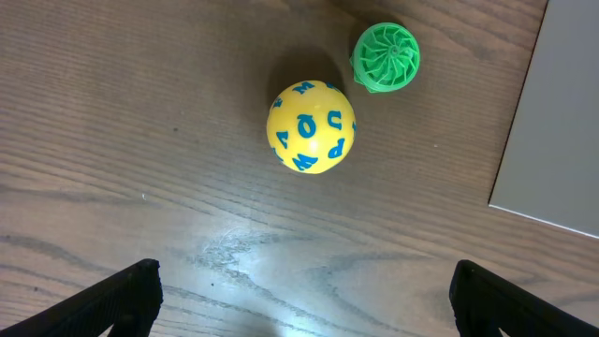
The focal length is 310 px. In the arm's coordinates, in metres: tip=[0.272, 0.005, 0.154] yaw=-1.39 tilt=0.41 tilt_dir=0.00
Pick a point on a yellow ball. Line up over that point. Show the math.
Yellow ball: pixel (311, 124)
Where the gripper would land: (285, 197)
Offset right in the picture ≈ 0.014 m
Offset up in the picture ≈ 0.056 m
Picture right, in the arm's axes = (cos(yaw), sin(yaw)) = (cos(-1.39), sin(-1.39)) = (0.180, -0.984)
Picture up, in the arm's axes = (-sin(yaw), cos(yaw)) = (0.984, 0.180)
Move = offset right × picture right + offset up × picture up = 0.014 × (0.180, -0.984) + 0.056 × (0.984, 0.180) = (0.058, -0.004) m
Target = tip + move = (0.272, 0.005) + (0.058, -0.004) = (0.330, 0.001) m
Distance to move = √(0.058² + (-0.004)²) = 0.058 m
Lined up before moving (within 0.02 m)? 0.058 ≥ 0.02, so no
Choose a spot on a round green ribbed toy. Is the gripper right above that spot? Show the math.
Round green ribbed toy: pixel (386, 56)
Where the gripper would land: (285, 197)
Offset right in the picture ≈ 0.073 m
Offset up in the picture ≈ 0.111 m
Picture right, in the arm's axes = (cos(yaw), sin(yaw)) = (cos(-1.39), sin(-1.39)) = (0.180, -0.984)
Picture up, in the arm's axes = (-sin(yaw), cos(yaw)) = (0.984, 0.180)
Move = offset right × picture right + offset up × picture up = 0.073 × (0.180, -0.984) + 0.111 × (0.984, 0.180) = (0.122, -0.052) m
Target = tip + move = (0.272, 0.005) + (0.122, -0.052) = (0.394, -0.047) m
Distance to move = √(0.122² + (-0.052)²) = 0.133 m
Lined up (within 0.02 m)? 0.133 ≥ 0.02, so no
